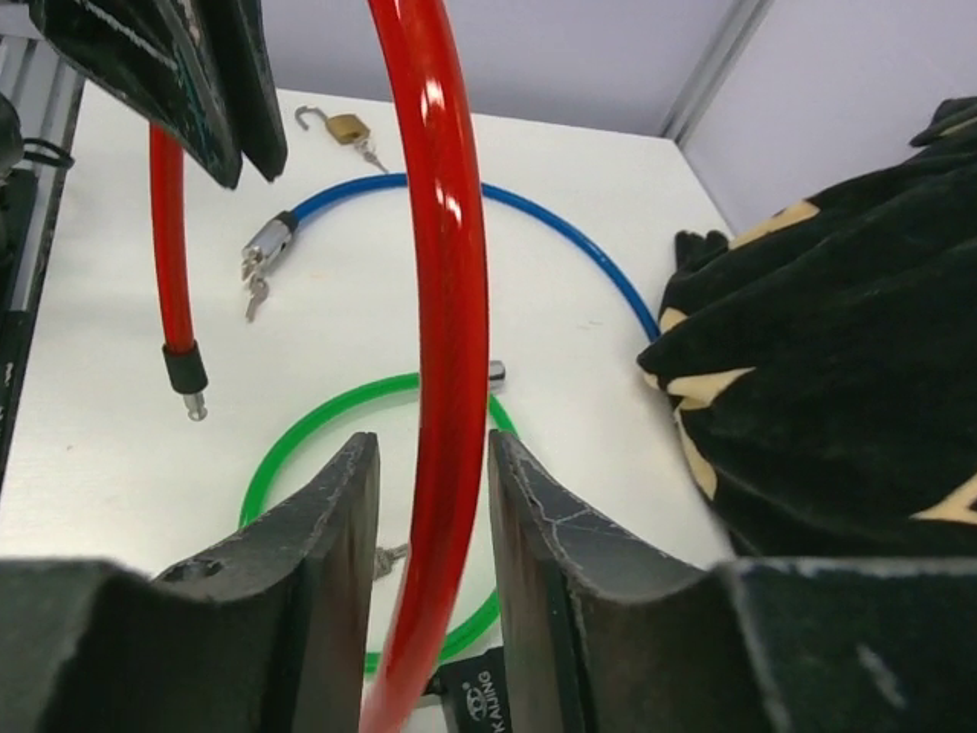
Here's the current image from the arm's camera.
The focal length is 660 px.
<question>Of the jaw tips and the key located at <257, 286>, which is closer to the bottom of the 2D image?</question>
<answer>the jaw tips</answer>
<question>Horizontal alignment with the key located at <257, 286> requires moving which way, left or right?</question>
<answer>left</answer>
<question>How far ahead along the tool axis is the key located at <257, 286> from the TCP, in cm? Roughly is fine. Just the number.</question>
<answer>31</answer>
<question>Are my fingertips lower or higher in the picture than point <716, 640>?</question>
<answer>higher</answer>
